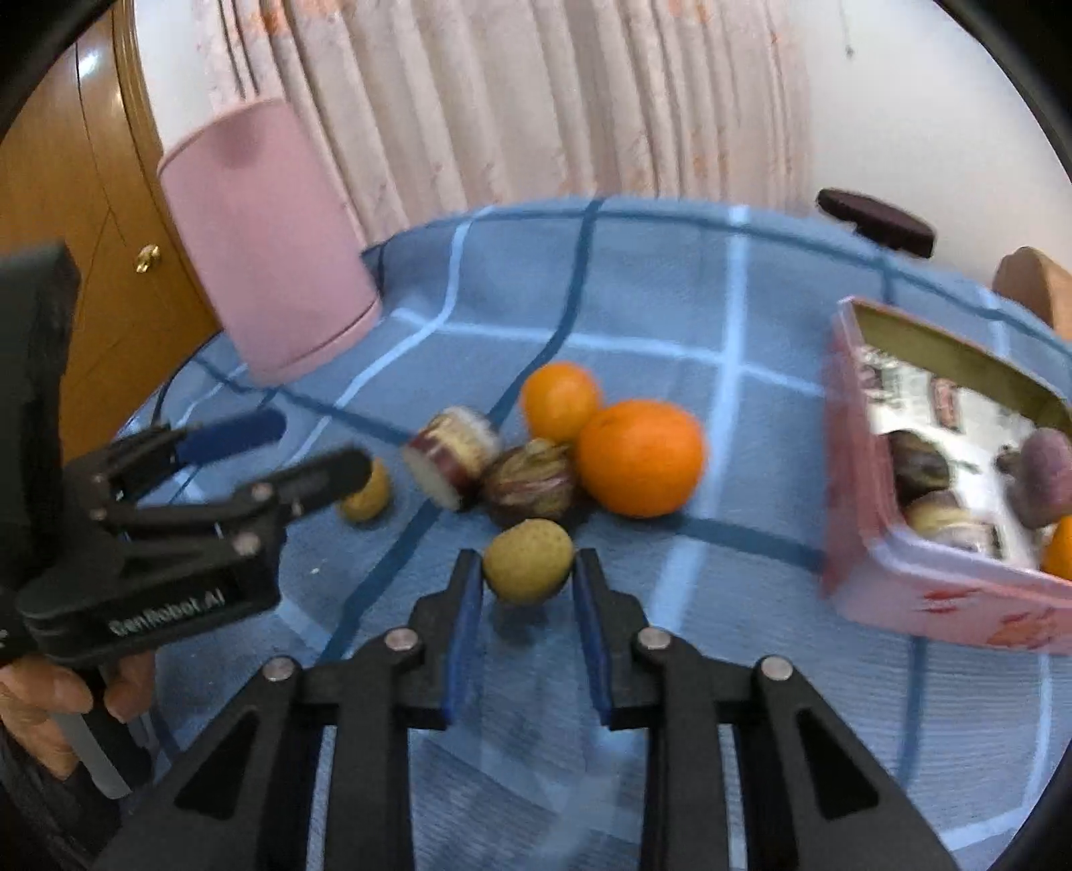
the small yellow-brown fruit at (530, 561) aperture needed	0.027 metres
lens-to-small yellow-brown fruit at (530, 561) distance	0.107 metres
